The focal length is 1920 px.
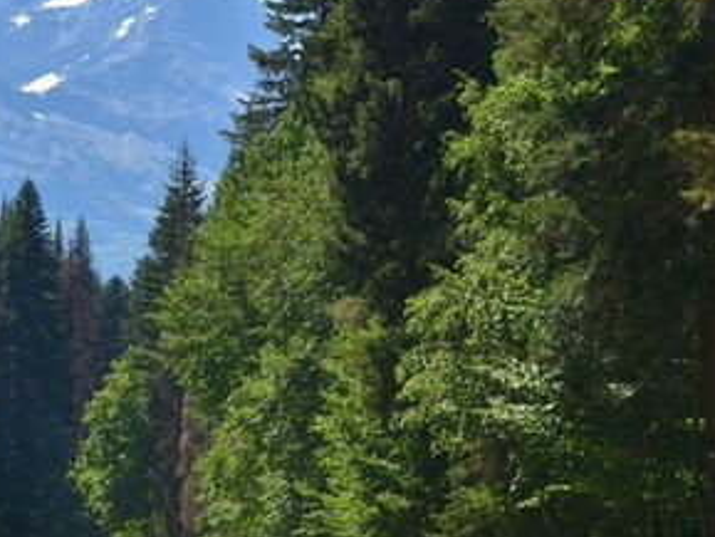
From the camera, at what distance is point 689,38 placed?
1184 inches

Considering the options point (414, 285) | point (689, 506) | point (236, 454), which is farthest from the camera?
point (236, 454)

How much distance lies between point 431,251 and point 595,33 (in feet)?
50.0

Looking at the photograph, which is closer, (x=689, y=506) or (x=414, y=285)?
(x=689, y=506)

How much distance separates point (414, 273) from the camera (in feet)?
144

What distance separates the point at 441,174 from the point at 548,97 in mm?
9000

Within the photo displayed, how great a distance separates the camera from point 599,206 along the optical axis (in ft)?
102

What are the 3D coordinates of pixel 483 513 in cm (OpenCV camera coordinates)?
(236, 458, 3589)

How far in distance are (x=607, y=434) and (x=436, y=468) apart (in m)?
11.2

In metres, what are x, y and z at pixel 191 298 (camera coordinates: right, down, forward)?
(-6.75, 1.21, 78.14)

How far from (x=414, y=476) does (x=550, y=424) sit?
10731 mm

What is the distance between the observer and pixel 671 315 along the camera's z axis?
31.1m

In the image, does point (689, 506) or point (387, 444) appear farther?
point (387, 444)

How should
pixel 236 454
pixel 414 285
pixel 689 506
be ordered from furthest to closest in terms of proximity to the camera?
pixel 236 454
pixel 414 285
pixel 689 506

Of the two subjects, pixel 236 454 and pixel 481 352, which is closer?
pixel 481 352

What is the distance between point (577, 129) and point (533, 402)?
484cm

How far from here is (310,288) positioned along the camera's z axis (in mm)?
58401

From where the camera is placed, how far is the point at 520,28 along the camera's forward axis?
28.2 m

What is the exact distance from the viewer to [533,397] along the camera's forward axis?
33075mm

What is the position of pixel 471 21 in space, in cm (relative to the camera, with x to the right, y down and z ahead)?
(259, -566, 4463)

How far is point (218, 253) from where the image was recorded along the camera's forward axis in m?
75.5

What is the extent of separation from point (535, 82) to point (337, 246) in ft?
41.1

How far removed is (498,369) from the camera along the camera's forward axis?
33.7 m
